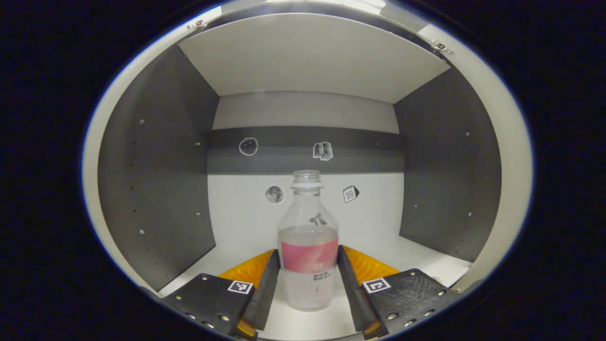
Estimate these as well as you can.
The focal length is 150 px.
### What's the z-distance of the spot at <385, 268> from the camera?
72 mm

